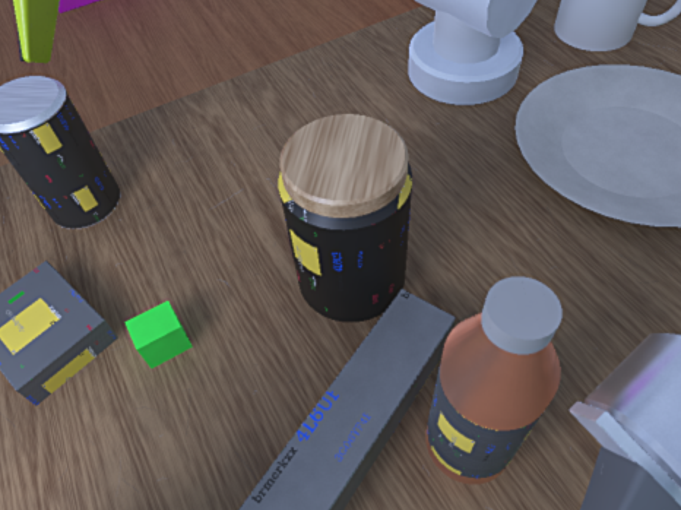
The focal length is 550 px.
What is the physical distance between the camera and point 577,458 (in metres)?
0.36

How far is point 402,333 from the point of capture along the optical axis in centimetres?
37.1

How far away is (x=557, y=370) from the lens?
0.26 meters

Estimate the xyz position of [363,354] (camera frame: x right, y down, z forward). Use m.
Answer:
(0.015, 0.065, 0.363)

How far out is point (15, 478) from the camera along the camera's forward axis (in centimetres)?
36.7

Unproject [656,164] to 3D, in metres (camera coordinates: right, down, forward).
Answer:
(0.280, -0.080, 0.498)

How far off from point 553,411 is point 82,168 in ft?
1.33

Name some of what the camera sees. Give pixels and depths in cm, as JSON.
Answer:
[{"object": "bottle", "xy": [494, 382], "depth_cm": 24.7}, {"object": "box", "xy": [345, 433], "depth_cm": 33.3}, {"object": "can", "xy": [51, 149], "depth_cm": 42.2}]

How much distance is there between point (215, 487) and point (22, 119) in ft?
0.98

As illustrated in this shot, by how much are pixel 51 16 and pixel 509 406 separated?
283 mm

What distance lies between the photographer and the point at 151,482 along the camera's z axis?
0.36 m

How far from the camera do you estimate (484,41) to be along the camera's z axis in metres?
0.53

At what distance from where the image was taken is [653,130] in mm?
523

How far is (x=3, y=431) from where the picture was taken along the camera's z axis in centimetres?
38.7
